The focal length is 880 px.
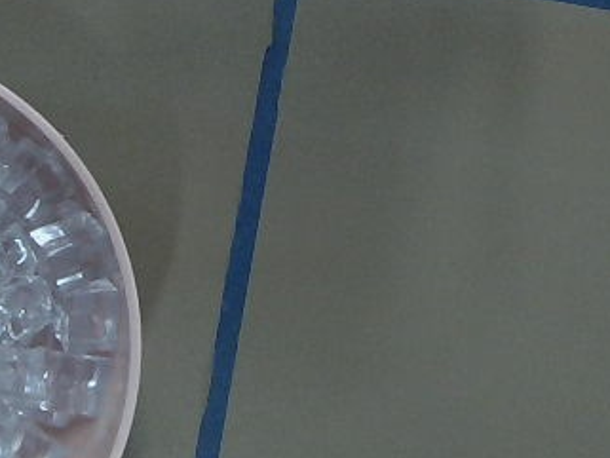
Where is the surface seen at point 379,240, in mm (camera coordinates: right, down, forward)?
(32, 5, 387)

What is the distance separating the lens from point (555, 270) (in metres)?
0.39

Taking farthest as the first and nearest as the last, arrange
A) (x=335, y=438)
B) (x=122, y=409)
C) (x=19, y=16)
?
(x=335, y=438) > (x=19, y=16) > (x=122, y=409)

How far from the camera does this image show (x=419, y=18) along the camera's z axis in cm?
38.1

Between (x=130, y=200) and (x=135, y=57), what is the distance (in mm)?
62

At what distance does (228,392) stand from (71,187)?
122 millimetres

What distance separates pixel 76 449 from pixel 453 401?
0.16 meters

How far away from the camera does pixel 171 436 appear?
15.13 inches

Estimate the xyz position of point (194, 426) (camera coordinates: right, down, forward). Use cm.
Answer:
(-4.8, 8.5, 38.5)

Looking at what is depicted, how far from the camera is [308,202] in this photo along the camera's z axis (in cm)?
38.3

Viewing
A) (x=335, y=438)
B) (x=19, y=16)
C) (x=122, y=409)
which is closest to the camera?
(x=122, y=409)

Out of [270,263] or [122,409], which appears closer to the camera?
[122,409]

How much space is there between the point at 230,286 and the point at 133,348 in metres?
0.10

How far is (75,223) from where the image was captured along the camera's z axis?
320 mm

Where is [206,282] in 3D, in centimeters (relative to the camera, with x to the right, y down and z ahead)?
(-4.3, 2.3, 38.1)

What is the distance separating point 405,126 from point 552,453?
0.509 feet

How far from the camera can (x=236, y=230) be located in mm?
381

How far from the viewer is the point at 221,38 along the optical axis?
0.38m

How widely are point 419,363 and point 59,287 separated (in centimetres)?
16.0

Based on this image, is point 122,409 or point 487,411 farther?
point 487,411

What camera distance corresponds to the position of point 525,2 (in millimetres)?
385

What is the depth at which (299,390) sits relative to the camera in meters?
0.39
